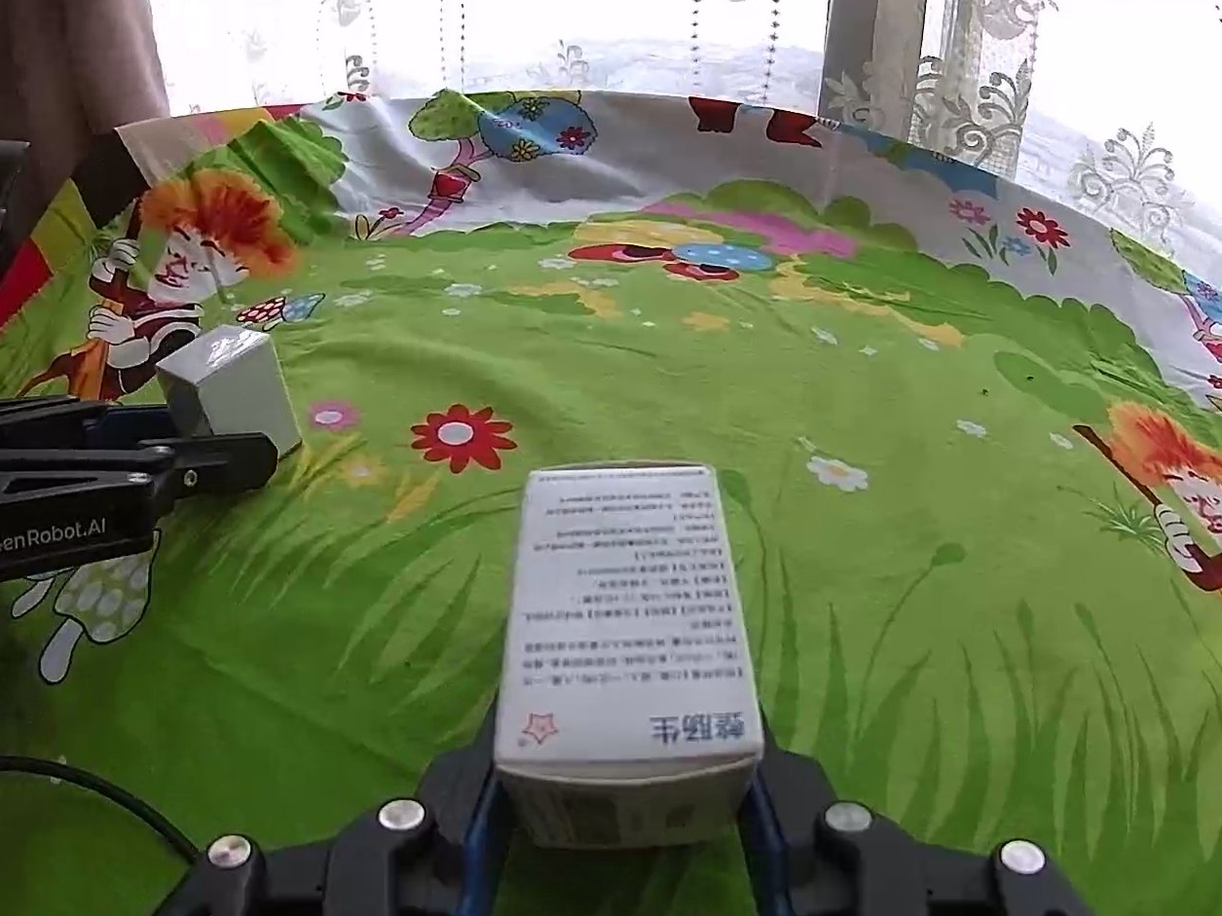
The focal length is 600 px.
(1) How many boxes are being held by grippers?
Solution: Two
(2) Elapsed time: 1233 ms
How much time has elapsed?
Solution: 1233 ms
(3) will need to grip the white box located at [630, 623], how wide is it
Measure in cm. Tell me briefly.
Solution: 3.8 centimetres wide.
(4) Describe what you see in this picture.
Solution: Robot grippers hold white boxes over a surface covered with a bright green cartoon-print cloth, with lace curtains and bright windows behind.
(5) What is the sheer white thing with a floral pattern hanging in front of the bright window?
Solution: A lace curtain
